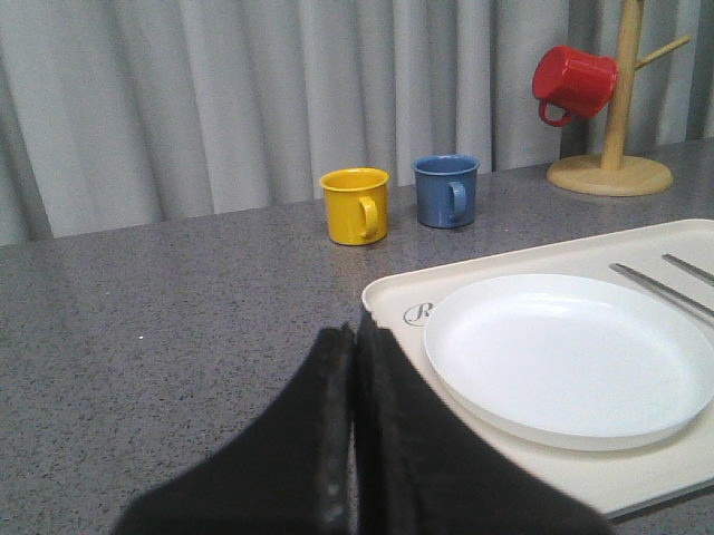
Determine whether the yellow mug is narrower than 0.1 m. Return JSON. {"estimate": true}
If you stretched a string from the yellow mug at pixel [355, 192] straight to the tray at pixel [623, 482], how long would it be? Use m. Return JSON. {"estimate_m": 0.365}
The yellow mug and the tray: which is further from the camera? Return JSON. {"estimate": "yellow mug"}
